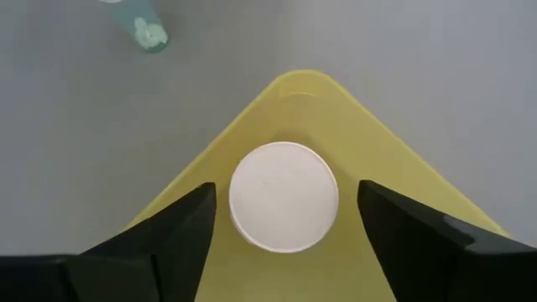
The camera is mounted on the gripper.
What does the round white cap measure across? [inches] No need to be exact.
2
